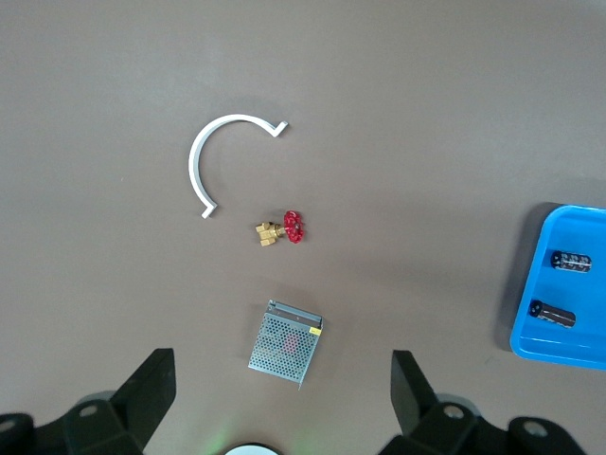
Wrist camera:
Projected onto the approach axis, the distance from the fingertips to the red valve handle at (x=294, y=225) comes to 16 inches.
